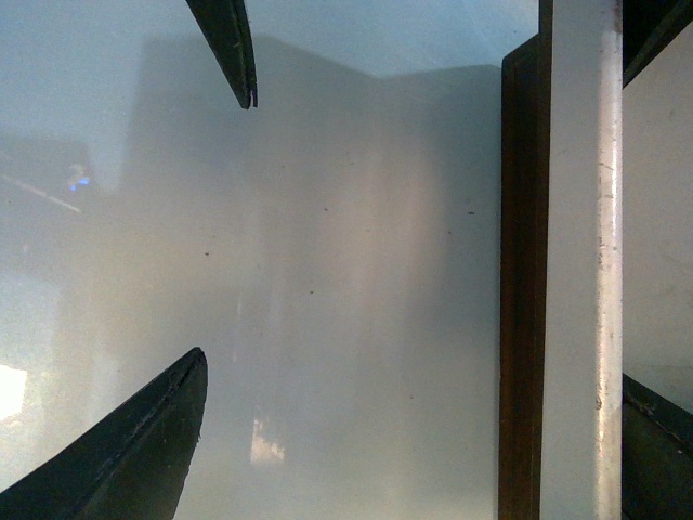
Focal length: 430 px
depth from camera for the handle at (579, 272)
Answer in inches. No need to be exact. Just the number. 3
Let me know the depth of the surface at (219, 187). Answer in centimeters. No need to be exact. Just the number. 22
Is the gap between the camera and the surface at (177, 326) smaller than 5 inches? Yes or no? No.
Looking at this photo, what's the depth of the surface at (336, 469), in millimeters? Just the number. 227
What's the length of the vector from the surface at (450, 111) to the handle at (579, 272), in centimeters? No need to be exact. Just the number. 24
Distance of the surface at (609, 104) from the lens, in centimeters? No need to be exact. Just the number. 8
